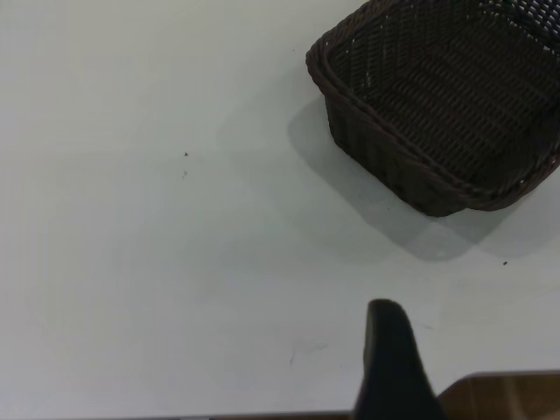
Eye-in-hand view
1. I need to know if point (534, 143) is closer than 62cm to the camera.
yes
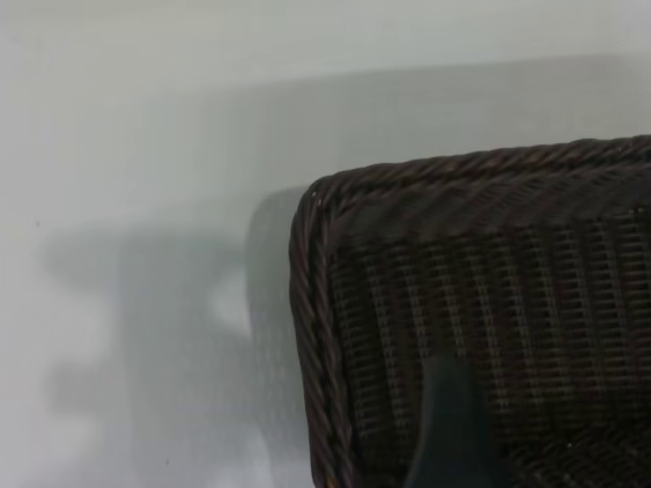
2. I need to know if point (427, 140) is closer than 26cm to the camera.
no
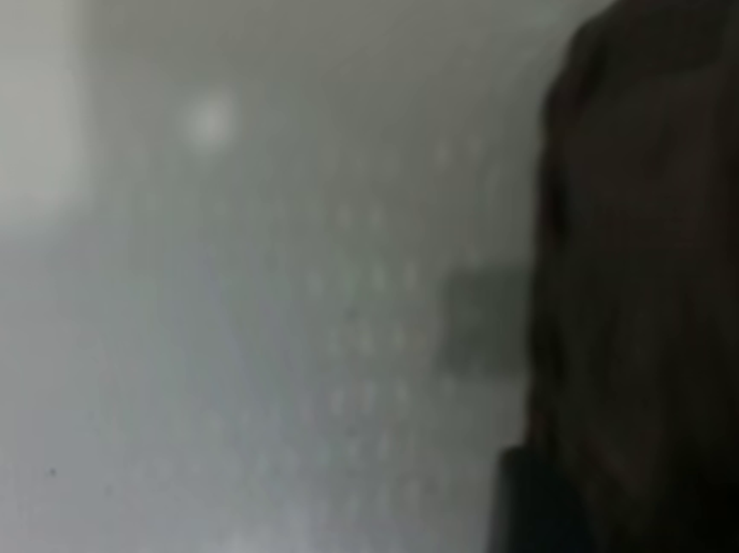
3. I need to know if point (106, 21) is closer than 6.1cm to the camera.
no
